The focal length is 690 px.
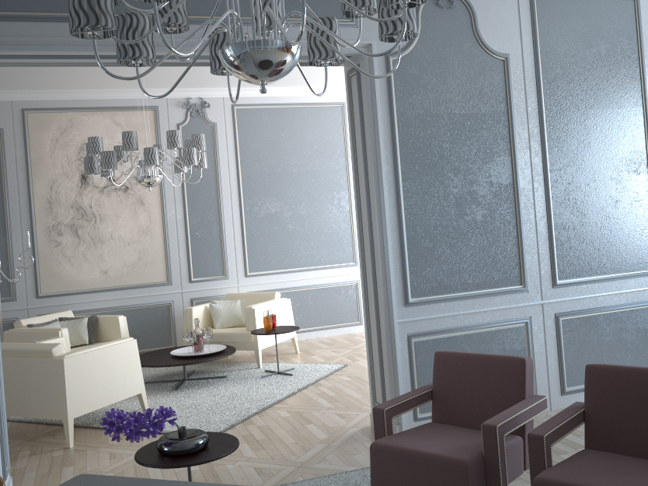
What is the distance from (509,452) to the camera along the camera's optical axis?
107 inches

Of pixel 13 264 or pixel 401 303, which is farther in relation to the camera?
pixel 13 264

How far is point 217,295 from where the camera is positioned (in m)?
7.24

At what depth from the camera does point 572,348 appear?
14.1 ft

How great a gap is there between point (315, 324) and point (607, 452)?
517cm

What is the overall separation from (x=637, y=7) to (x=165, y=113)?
178 inches

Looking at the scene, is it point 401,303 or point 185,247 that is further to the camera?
point 185,247

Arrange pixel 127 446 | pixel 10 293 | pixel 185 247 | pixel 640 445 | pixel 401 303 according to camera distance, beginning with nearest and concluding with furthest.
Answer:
1. pixel 640 445
2. pixel 401 303
3. pixel 127 446
4. pixel 10 293
5. pixel 185 247

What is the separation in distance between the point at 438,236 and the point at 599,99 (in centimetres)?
144

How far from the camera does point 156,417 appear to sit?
106 inches

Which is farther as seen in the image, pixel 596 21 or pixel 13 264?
pixel 13 264

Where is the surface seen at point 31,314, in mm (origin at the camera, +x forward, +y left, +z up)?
(6666, 2819, -688)

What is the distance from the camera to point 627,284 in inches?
174

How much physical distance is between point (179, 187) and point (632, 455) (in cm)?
545

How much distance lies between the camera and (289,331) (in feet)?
18.7

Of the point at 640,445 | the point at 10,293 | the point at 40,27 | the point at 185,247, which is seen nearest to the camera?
the point at 640,445

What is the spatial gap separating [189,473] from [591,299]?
2761 millimetres

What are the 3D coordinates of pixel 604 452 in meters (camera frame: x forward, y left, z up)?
(2.54, -1.02, -0.76)

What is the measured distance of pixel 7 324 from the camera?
6.60m

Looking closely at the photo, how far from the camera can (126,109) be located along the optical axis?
692cm

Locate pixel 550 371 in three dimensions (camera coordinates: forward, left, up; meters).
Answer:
(4.24, -1.38, -0.78)

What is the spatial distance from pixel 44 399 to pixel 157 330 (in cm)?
269

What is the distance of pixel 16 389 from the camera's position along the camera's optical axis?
4.47 m
